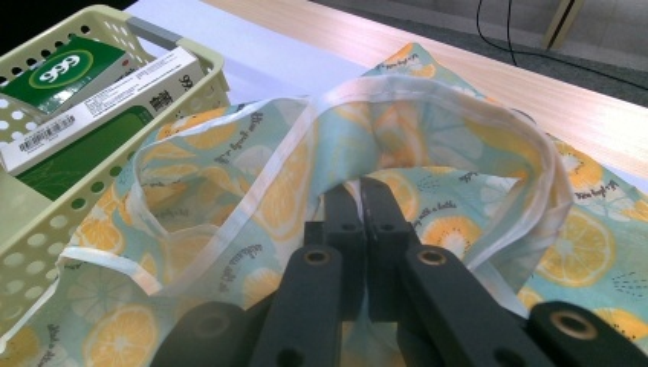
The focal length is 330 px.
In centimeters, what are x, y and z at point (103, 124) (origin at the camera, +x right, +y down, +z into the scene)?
(-15.0, -4.0, 22.5)

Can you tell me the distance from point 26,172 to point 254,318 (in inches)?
9.21

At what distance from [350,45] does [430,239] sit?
273mm

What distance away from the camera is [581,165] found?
25.2 cm

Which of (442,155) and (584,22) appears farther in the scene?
(584,22)

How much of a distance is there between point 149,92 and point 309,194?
0.18 metres

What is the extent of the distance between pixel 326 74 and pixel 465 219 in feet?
0.69

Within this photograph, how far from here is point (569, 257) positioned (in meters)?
0.22

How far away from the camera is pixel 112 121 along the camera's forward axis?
0.23 meters

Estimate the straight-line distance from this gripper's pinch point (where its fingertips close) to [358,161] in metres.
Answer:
0.02

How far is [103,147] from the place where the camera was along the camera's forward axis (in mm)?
233

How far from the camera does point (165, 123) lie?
237mm

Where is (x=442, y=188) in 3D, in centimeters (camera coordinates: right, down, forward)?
(9.2, 0.5, 25.7)

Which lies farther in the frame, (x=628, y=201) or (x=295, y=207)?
(x=628, y=201)

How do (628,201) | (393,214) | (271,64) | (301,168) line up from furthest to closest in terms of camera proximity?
(271,64)
(628,201)
(301,168)
(393,214)

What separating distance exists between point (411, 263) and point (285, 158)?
0.200 ft

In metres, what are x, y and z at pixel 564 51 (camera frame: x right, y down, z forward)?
(0.941, -0.514, 1.285)

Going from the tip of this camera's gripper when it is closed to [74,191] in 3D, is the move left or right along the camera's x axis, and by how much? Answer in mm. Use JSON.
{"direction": "left", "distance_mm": 166}

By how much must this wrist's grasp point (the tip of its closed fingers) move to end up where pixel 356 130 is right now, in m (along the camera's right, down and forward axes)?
(0.003, -0.025, 0.007)

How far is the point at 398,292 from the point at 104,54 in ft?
1.10

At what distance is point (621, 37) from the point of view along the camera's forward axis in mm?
1281

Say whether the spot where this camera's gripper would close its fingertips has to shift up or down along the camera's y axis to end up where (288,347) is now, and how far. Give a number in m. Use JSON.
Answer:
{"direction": "down", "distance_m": 0.017}

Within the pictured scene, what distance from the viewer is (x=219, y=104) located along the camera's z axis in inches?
10.88

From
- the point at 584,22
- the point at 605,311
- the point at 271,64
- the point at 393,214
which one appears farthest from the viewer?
the point at 584,22

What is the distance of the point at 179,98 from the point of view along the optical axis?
0.24m

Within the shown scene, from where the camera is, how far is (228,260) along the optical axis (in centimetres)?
11.5

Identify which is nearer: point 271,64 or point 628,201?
point 628,201
